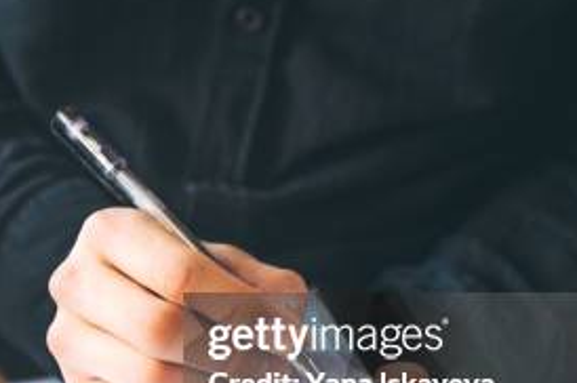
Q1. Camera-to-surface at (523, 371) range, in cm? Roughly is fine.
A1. I'd say 74cm.

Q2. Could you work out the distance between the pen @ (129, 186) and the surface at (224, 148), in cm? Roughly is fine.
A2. Close to 11cm.

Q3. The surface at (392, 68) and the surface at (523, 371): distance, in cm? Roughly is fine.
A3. roughly 13cm

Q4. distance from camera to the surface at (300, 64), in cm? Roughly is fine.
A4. 77cm from the camera.

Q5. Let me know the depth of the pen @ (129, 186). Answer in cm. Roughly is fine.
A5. It's roughly 69cm from the lens.

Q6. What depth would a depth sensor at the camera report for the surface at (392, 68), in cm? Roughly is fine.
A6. Maybe 77cm.

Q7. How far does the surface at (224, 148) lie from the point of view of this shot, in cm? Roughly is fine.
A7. The surface at (224, 148) sits about 79cm away.

